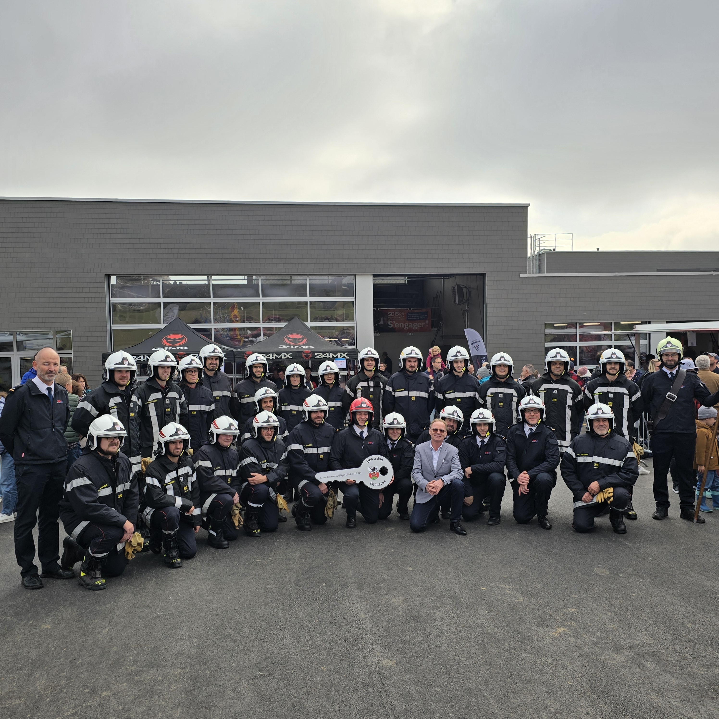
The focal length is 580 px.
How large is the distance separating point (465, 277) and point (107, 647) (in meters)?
18.3

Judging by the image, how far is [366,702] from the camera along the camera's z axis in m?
3.39

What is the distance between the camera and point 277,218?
1822 centimetres

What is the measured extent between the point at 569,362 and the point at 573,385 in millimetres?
323

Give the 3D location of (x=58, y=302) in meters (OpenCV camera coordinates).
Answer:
(-8.93, -1.70, 17.16)

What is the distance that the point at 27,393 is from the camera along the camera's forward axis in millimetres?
5473

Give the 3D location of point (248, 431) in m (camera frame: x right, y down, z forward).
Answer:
(-1.49, 0.97, 7.79)

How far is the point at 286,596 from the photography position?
16.4 feet

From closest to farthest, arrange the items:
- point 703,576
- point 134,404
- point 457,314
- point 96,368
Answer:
point 703,576 < point 134,404 < point 96,368 < point 457,314

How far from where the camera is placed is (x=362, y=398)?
837 centimetres

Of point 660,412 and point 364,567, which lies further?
point 660,412

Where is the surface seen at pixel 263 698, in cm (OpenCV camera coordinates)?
(-58, 202, 346)

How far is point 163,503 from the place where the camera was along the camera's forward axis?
6.04 m

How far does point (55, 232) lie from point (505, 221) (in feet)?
46.5

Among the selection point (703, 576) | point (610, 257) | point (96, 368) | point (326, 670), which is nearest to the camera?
point (326, 670)

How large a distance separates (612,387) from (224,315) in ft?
42.6

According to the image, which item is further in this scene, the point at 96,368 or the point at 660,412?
the point at 96,368

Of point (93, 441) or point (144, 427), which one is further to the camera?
point (144, 427)

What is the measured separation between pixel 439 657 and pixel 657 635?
1.63m

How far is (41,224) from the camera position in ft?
56.2

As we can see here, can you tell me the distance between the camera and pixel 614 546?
245 inches

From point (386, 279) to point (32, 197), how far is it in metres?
11.1

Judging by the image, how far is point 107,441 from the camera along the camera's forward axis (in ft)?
18.1
